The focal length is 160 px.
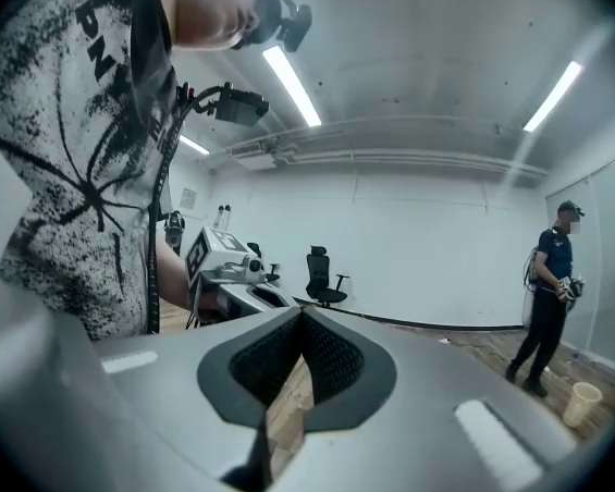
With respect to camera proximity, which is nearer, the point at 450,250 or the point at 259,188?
the point at 450,250

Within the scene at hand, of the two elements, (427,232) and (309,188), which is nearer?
(427,232)

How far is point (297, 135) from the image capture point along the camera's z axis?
2.917 m

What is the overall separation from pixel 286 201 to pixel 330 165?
4.210 ft

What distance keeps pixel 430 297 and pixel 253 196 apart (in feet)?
14.938

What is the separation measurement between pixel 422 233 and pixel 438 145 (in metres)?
1.770

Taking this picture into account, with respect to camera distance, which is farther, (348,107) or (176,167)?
(176,167)

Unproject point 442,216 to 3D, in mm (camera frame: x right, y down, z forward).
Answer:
(2415, -468, 2411)

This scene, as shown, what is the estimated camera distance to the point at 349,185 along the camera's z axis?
3.106 m

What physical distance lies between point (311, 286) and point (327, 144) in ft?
9.434

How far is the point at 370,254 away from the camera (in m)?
2.899

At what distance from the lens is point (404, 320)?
8.500ft

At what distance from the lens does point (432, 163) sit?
2.206 m

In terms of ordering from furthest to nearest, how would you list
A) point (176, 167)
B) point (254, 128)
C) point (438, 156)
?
point (176, 167), point (254, 128), point (438, 156)

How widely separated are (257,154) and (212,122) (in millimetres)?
1332

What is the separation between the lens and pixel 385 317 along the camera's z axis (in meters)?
2.726

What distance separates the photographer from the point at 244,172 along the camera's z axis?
434.1cm

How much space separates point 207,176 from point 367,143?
502.5 centimetres

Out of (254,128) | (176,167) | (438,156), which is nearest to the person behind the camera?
(438,156)

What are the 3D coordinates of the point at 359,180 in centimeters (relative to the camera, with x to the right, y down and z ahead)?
(105.9, -130.6, 303.3)

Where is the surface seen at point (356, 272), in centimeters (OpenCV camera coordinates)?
(90.6, 50.5, 298.8)

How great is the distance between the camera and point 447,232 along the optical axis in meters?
2.364

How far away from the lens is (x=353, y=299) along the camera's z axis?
2.987 meters
